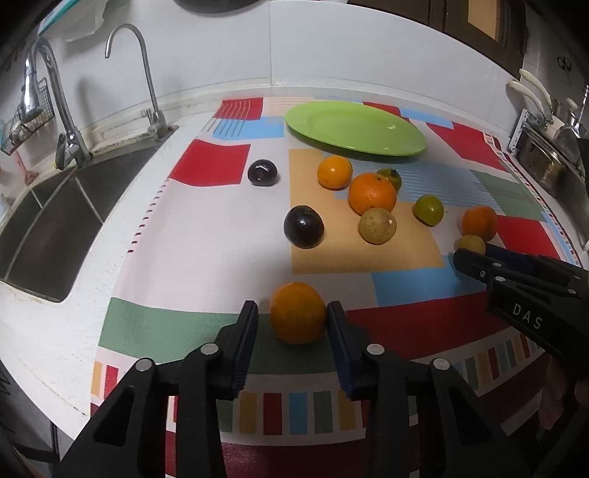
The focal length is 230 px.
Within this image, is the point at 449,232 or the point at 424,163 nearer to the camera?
the point at 449,232

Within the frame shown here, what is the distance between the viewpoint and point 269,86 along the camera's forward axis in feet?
1.20

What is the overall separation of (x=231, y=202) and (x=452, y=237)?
0.690 feet

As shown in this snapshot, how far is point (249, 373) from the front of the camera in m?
0.11

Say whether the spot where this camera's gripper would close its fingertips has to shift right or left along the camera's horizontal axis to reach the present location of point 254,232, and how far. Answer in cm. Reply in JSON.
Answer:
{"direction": "left", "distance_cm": 2.9}

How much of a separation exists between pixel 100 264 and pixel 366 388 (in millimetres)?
224

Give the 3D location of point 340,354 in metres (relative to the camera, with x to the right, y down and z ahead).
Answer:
(0.020, 0.042, 0.082)

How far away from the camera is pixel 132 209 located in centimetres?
19.9

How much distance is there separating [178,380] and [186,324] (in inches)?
2.71

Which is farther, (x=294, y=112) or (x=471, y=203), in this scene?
(x=294, y=112)

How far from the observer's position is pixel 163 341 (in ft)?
0.39

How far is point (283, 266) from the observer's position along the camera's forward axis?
0.15 m

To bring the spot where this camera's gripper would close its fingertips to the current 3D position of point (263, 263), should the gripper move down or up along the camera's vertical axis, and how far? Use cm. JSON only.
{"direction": "up", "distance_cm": 2.5}

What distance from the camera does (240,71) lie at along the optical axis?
1.125ft

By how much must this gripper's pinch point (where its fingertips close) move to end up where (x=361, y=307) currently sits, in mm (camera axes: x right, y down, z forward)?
(44, 2, 6)

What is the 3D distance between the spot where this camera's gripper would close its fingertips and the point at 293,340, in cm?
2.5

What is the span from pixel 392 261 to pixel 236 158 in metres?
0.21

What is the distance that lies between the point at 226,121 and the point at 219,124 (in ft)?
0.06

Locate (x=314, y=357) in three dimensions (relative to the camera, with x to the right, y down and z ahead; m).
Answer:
(0.013, 0.061, 0.117)

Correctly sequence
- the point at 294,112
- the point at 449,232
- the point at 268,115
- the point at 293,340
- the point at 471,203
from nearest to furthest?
1. the point at 293,340
2. the point at 449,232
3. the point at 471,203
4. the point at 294,112
5. the point at 268,115

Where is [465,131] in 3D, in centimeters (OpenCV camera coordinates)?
(42.7, -29.0, 37.3)

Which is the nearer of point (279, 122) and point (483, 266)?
point (483, 266)

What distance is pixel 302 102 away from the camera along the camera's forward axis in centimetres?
37.2

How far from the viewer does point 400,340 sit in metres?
0.12

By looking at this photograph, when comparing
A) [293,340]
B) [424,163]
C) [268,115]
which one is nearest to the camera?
[293,340]

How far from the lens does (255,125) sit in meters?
0.32

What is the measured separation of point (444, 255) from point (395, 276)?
58 mm
